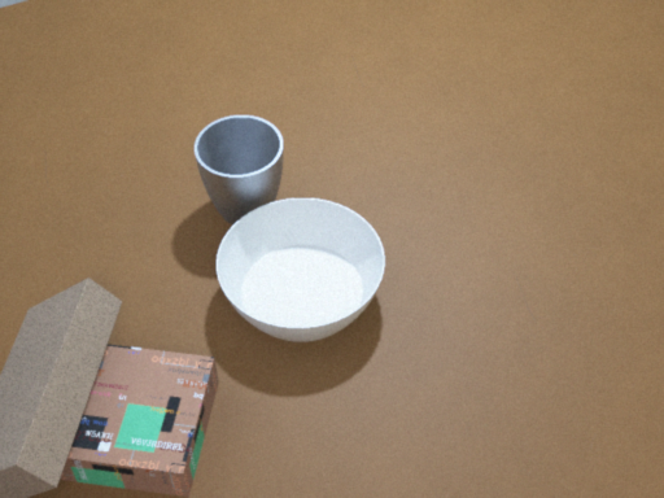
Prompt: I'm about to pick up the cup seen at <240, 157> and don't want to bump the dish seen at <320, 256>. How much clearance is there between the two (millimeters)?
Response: 8

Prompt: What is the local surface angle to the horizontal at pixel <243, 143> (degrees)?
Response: 82

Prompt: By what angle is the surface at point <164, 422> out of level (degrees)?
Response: 0

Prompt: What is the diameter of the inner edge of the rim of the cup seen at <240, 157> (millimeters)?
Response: 68

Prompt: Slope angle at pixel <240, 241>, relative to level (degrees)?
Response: 70

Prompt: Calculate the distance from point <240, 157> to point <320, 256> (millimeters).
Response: 116

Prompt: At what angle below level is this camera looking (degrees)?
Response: 50

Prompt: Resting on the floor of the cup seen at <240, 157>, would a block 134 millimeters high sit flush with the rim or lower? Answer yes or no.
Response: no

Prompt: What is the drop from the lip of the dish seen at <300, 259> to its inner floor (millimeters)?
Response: 40

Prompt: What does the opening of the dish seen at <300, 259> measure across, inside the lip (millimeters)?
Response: 130

